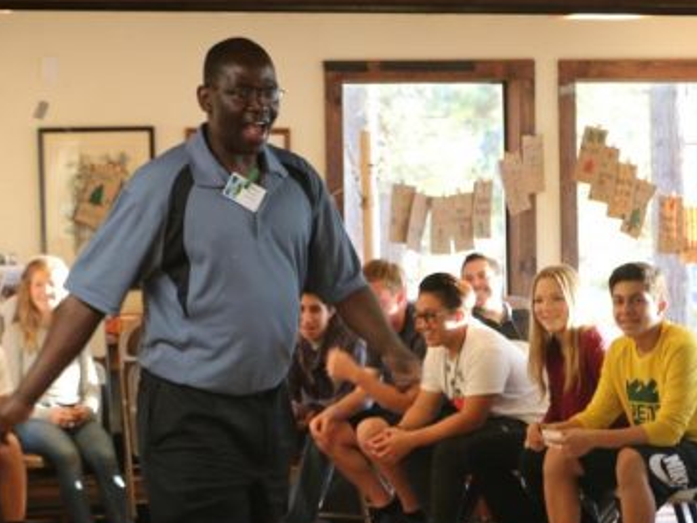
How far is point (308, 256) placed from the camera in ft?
15.8

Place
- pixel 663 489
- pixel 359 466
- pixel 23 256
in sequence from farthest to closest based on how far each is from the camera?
pixel 23 256 > pixel 359 466 > pixel 663 489

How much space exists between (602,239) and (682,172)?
0.59 metres

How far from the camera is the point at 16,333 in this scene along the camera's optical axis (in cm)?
917

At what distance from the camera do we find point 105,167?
10623 millimetres

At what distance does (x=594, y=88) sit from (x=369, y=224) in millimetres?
1397

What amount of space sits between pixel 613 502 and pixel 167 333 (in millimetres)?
3574

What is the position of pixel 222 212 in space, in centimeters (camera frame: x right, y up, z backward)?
(-26, 10, -460)

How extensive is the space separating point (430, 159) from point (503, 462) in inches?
135

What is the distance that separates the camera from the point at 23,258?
10.5 m

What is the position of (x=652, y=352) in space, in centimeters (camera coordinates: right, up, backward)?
(99, -30, -751)

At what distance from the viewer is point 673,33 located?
461 inches

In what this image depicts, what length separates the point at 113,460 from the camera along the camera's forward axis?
8982 mm

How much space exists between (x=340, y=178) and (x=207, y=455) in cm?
659

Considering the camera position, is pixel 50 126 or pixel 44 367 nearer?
pixel 44 367

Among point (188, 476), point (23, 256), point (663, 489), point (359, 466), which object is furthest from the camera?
point (23, 256)

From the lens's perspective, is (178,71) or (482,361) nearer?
(482,361)

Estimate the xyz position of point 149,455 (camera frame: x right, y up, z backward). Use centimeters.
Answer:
(-41, -40, -465)

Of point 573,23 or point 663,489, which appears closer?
point 663,489

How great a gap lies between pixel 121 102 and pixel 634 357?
12.7ft

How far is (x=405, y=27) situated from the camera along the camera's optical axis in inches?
443

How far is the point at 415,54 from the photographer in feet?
37.1

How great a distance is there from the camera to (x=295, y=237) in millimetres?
4694
